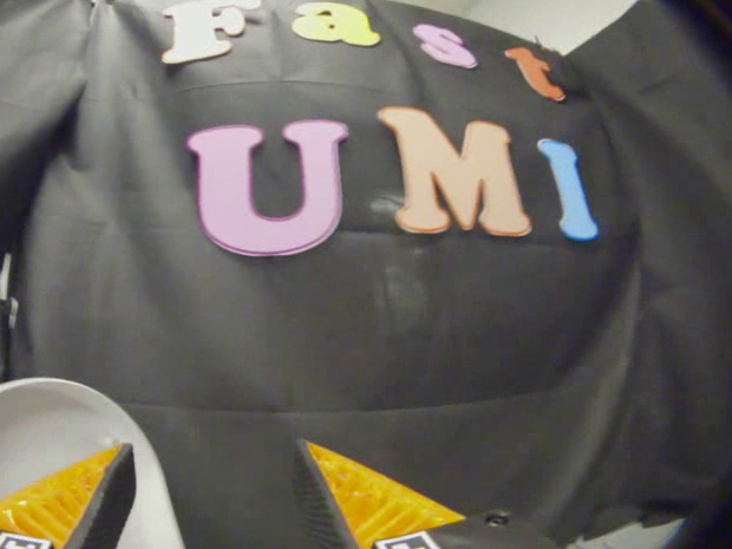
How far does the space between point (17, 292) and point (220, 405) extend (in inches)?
17.19

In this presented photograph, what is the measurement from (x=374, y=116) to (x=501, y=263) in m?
0.407

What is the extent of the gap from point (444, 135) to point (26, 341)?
92.2 cm

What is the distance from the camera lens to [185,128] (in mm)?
643

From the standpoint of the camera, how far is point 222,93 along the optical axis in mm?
661

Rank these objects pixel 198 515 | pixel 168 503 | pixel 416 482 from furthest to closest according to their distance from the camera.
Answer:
pixel 416 482 → pixel 198 515 → pixel 168 503

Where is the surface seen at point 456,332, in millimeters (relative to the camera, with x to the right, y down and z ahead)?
(174, 117, 705)

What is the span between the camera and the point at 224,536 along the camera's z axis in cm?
51.7

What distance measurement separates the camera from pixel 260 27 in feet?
2.320

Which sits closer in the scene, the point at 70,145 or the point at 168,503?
the point at 168,503

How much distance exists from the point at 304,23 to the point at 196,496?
1.169 metres

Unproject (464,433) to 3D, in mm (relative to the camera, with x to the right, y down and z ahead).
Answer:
(216, 335, 680)

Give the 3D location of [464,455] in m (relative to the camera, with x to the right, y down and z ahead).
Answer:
(0.226, 0.385, 0.672)

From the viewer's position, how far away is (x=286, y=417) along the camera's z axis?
2.004ft

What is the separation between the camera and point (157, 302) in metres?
0.583

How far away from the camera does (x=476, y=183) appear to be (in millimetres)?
754

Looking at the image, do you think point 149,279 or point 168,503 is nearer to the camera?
point 168,503

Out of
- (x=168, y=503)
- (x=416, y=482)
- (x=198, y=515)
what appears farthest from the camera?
(x=416, y=482)

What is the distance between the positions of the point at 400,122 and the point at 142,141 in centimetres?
51.4

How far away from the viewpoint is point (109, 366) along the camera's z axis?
0.525m

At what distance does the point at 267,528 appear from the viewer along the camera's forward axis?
54.6 cm

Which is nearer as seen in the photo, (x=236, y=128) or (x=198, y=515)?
(x=198, y=515)

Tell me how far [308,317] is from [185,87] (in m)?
0.585
